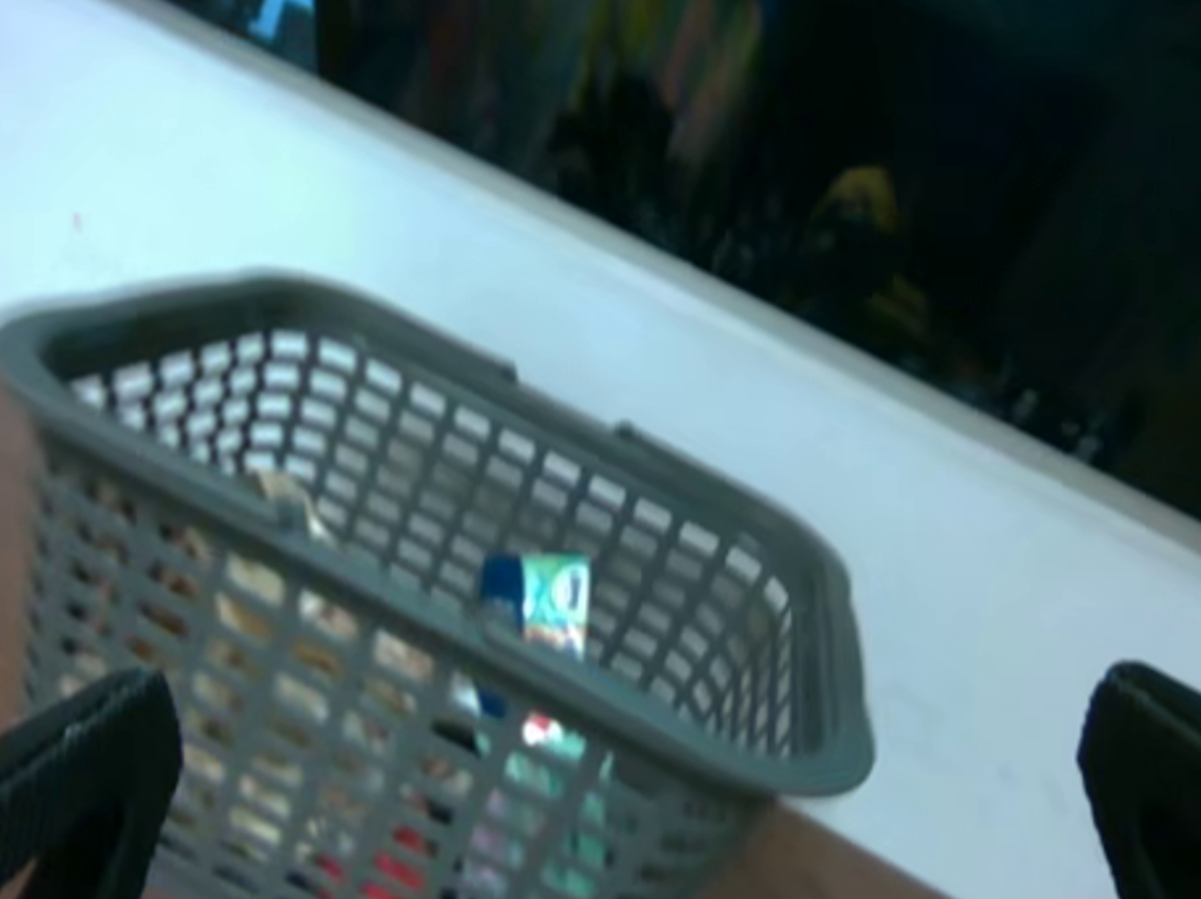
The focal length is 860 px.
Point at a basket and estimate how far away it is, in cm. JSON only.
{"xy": [369, 792], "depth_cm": 38.7}
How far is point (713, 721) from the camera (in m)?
0.583
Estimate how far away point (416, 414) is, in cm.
60.9
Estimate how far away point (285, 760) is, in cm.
41.5
